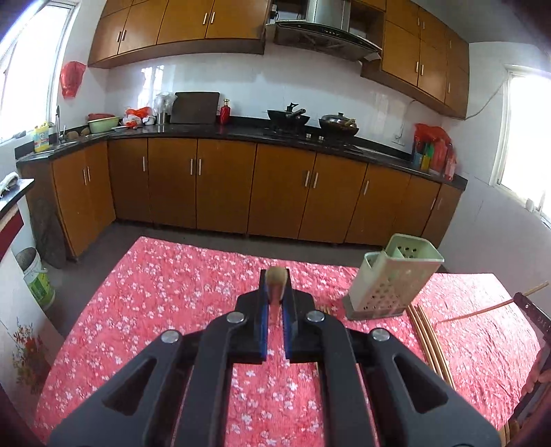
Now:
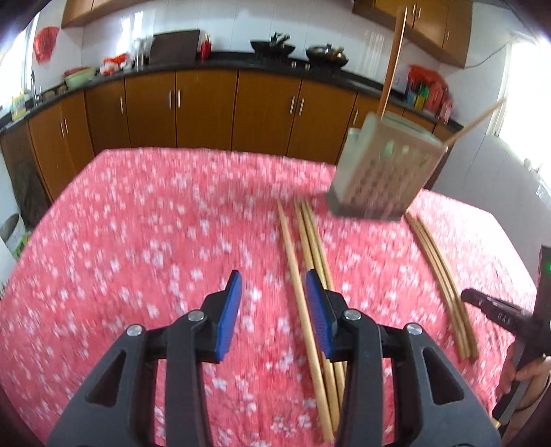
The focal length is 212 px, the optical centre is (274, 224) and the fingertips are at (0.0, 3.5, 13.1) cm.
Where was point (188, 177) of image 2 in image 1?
[230, 285]
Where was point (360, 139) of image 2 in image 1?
[373, 267]
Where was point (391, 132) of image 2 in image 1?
[397, 264]
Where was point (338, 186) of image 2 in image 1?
[353, 299]
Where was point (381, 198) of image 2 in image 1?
[387, 304]
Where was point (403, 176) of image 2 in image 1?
[405, 287]
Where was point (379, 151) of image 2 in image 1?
[387, 277]
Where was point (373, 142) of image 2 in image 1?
[382, 272]
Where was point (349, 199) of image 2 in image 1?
[361, 308]
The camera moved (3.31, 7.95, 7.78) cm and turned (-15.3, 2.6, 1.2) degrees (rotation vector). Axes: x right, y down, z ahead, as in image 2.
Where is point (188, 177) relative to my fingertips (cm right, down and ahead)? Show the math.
In image 1: (230, 285)
Lens distortion: too large to triangulate
Estimated depth ≈ 28.5 cm
Right of the camera ≈ -12.6 cm
Down from the camera ≈ -6.8 cm
Offset = (right, down, depth) - fingertips = (-12.6, -6.8, 28.5) - (0.0, 3.5, 13.1) = (-12.6, -10.3, 15.4) cm
Between the fingers? no
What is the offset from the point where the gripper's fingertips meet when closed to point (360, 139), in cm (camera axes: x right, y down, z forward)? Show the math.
In image 1: (373, 267)
Lens distortion: too large to triangulate
Estimated depth ≈ 20.9 cm
Right of the camera ≈ 9.5 cm
Down from the camera ≈ -9.5 cm
Offset = (right, down, depth) - fingertips = (9.5, -9.5, 20.9) - (0.0, 3.5, 13.1) = (9.5, -13.0, 7.8) cm
Between the fingers? no
